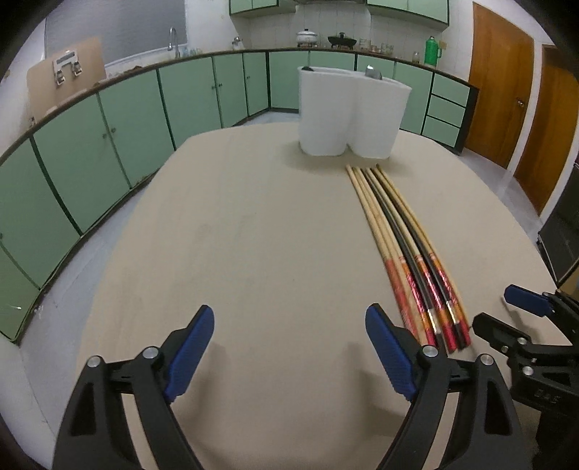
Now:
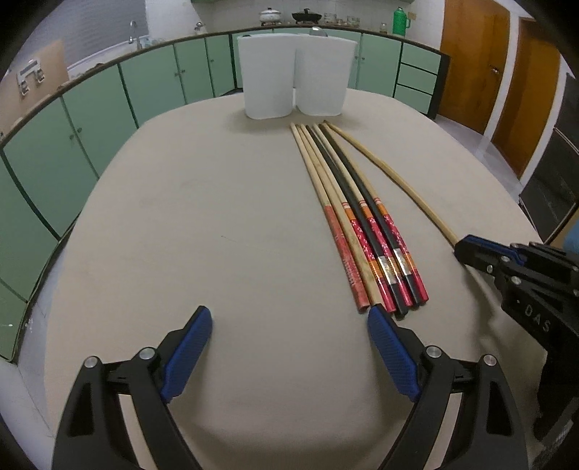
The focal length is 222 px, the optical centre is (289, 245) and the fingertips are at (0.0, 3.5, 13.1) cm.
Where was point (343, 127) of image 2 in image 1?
[392, 173]
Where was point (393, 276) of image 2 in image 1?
[441, 326]
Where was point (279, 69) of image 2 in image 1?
[340, 109]
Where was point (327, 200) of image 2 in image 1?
[388, 253]
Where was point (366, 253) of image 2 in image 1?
[418, 305]
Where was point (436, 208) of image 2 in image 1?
[475, 262]
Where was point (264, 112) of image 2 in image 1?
[319, 150]
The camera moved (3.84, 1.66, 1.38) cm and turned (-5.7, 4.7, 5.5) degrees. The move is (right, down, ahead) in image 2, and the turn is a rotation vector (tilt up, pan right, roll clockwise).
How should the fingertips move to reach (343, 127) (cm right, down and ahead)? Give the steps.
Match in image 1: (392, 173)
Lens distortion: too large to triangulate
Estimated depth: about 25.2 cm
Right of the camera: about 7.0 cm
Down from the camera: about -15.3 cm
From the fingertips = (right, down, depth) - fingertips = (7.0, -15.3, 25.2) - (0.0, 3.5, 13.1) = (7.0, -18.8, 12.1) cm
Between the fingers? no
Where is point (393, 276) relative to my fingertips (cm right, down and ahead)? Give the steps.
Match in image 1: (441, 326)
Lens distortion: too large to triangulate
Estimated depth: about 12.8 cm
Right of the camera: about 6.5 cm
Down from the camera: about 1.9 cm
From the fingertips = (right, down, depth) - fingertips = (6.5, 1.9, 12.8) - (0.0, 3.5, 13.1) = (6.5, -1.6, -0.3) cm
Between the fingers? no
